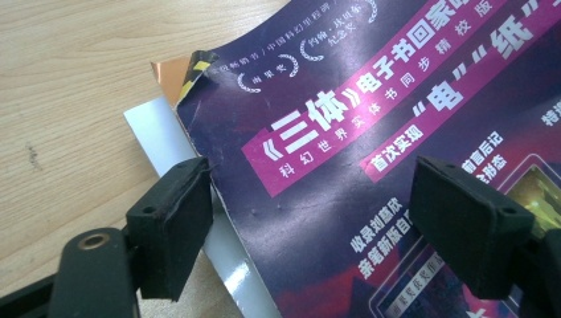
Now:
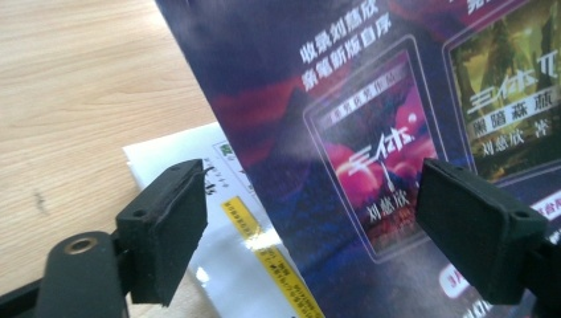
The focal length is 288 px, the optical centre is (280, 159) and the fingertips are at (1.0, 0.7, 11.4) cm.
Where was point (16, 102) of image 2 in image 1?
[6, 50]
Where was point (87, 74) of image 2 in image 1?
[82, 19]
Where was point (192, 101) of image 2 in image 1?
[197, 46]
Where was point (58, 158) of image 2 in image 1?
[52, 109]
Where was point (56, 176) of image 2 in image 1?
[49, 129]
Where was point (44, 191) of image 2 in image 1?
[37, 144]
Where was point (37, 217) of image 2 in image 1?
[30, 172]
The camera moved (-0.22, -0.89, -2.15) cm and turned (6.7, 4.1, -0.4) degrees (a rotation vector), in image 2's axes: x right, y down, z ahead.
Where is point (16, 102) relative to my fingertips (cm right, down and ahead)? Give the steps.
Same point in image 1: (6, 50)
Lens distortion: small
Without the rotation = (6, 50) rotated by (-6.7, -4.1, 0.4) degrees = (-24, 79)
Disparity in x = -24 − 16 = -40 px
Pixels from centre = -24 − 280 = -304 px
Depth = (focal length × move right − pixels from centre × move ahead) / disparity = (288 × (-0.22) − (-304) × (-2.15)) / (-40) = (-63.36 − 653.6) / (-40) = -716.96 / (-40) = 17.9 cm
Right of the camera ≈ -16.6 cm
Down from the camera ≈ -3.5 cm
Offset = (right, down, depth) − fingertips = (-16.6, -3.5, 17.9) − (1.0, 0.7, 11.4) = (-17.6, -4.2, 6.5) cm
Is that point where the fingertips would close? no
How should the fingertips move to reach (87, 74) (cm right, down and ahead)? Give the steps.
Same point in image 1: (82, 19)
Lens distortion: small
Without the rotation = (82, 19) rotated by (-6.7, -4.1, 0.4) degrees = (62, 51)
Disparity in x = 62 − 87 = -25 px
Pixels from centre = 62 − 280 = -218 px
Depth = (focal length × move right − pixels from centre × move ahead) / disparity = (288 × (-0.22) − (-218) × (-2.15)) / (-25) = (-63.36 − 468.7) / (-25) = -532.06 / (-25) = 21.3 cm
Right of the camera = (x − centre x) × depth / focal length = (87 − 280) × 21.3 / 288 = -14.3 cm
Down from the camera = (y − centre y) × depth / focal length = (74 − 159) × 21.3 / 288 = -6.3 cm
Offset = (right, down, depth) − fingertips = (-14.3, -6.3, 21.3) − (1.0, 0.7, 11.4) = (-15.3, -7.0, 9.9) cm
Is that point where the fingertips would close? no
